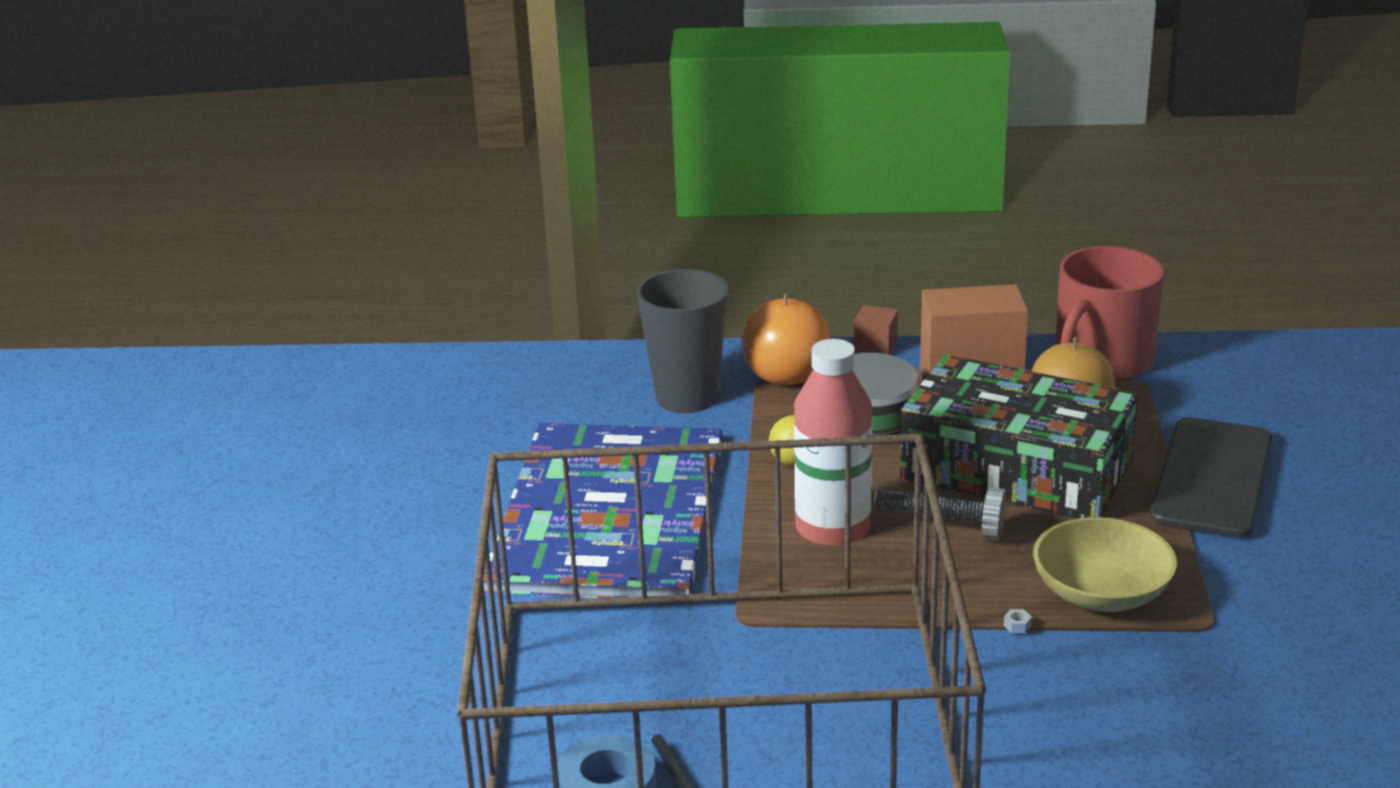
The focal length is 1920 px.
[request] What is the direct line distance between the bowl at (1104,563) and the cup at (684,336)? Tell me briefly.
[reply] 0.39 meters or so.
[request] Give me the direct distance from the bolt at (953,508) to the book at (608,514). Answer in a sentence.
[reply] I get 0.26 meters.
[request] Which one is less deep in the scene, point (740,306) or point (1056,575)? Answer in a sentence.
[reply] I'd say point (1056,575).
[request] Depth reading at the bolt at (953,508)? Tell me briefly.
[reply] 1.42 meters from the camera.
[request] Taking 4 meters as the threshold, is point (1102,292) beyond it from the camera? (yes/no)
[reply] No.
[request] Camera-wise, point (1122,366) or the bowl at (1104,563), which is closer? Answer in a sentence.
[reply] Pretty sure it's the bowl at (1104,563).
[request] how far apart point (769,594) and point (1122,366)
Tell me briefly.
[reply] Around 0.43 meters, point to point.
